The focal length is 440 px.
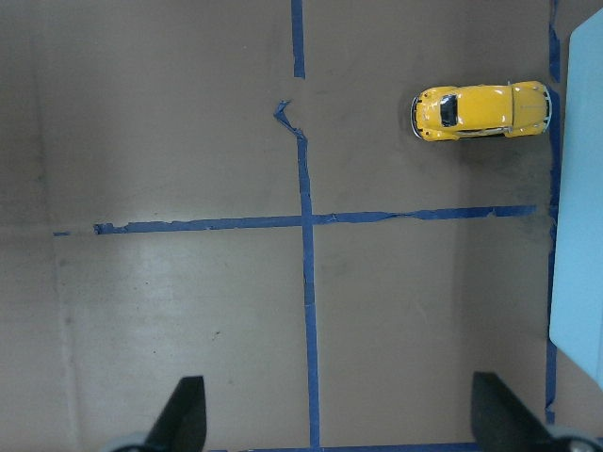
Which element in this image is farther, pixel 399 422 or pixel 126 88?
pixel 399 422

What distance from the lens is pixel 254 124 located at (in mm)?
415

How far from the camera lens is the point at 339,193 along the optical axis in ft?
1.38

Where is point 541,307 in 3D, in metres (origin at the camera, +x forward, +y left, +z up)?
(0.429, -0.231, -0.083)

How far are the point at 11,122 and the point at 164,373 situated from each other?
11.38 inches

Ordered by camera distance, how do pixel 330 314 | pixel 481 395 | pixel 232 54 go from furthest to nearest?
pixel 330 314 → pixel 232 54 → pixel 481 395

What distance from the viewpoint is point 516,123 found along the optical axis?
0.38 metres

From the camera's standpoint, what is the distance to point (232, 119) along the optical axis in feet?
1.36

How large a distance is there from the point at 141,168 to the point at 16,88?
0.464ft

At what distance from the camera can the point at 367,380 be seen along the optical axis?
441 millimetres

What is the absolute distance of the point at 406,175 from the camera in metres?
0.42

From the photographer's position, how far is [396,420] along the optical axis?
44.6 cm

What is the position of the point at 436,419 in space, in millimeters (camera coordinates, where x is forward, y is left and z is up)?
(445, -132, -201)

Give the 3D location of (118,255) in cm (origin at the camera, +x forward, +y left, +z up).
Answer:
(43.3, 18.8, -3.2)

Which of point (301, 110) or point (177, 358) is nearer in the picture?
point (301, 110)

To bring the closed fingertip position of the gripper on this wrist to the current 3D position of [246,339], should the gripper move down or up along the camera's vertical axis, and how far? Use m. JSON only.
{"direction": "down", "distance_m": 0.057}

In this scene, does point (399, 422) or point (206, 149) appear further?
point (399, 422)

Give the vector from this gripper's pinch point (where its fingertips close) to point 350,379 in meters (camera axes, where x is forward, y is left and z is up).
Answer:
(0.282, -0.034, -0.098)

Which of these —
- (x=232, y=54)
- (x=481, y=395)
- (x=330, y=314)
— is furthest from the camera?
(x=330, y=314)

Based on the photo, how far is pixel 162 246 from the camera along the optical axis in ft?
1.41

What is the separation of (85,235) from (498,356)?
42.9 cm

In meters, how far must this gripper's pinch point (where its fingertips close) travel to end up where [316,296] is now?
0.27

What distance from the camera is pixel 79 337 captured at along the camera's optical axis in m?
0.44

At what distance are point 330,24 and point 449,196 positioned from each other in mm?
196

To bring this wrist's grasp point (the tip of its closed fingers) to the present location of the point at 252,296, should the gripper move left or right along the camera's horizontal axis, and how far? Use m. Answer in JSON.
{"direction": "left", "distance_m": 0.065}

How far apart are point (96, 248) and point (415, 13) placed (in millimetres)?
380

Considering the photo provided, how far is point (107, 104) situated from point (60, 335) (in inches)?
9.40
